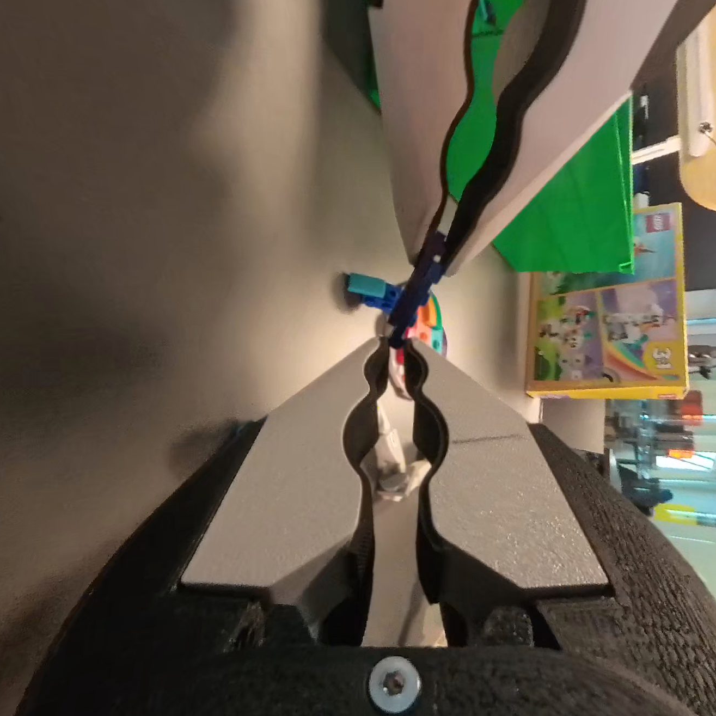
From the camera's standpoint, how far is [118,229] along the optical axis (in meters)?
0.117

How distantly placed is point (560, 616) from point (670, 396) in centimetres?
43.1

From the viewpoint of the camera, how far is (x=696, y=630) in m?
0.053

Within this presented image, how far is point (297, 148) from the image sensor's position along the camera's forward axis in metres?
0.173

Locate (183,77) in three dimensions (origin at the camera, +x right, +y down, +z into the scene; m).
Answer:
(-0.049, -0.079, 0.135)

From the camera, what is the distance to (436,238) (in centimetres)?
12.9

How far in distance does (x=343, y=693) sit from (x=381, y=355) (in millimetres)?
85

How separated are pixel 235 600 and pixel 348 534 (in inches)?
0.74

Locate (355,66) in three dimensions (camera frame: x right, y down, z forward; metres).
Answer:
(0.001, -0.132, 0.208)

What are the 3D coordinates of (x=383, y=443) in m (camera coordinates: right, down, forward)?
(0.013, 0.040, 0.199)

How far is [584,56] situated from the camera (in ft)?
0.316

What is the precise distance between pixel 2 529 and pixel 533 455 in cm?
10.8

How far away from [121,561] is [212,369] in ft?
0.237

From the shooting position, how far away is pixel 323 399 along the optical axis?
0.104 meters

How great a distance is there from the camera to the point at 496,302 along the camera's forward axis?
37.1cm

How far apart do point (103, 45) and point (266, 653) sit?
138mm

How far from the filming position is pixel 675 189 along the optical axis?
1566mm

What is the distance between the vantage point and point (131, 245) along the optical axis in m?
0.120
